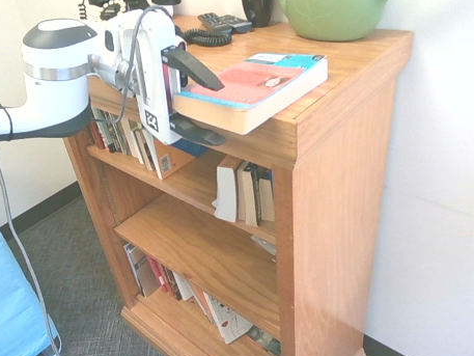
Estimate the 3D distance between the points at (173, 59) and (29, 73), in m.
0.23
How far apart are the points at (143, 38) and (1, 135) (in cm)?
25.7
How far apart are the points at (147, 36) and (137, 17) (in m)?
0.04
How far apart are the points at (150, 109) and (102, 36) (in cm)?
13.8
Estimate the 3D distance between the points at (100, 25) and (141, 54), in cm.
15.1
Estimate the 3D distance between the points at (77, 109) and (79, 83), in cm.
4.2
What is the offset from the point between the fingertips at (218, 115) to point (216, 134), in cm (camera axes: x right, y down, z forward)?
0.0, 2.2, 3.7
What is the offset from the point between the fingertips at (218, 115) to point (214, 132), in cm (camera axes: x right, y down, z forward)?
-0.3, 1.8, 4.0
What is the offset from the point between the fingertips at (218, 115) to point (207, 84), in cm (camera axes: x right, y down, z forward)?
-1.5, -3.4, -3.2
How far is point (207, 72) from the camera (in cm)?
51.0
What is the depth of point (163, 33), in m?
0.53
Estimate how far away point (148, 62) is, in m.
0.56
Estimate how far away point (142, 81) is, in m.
0.60
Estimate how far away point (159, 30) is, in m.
0.52
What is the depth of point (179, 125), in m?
0.59
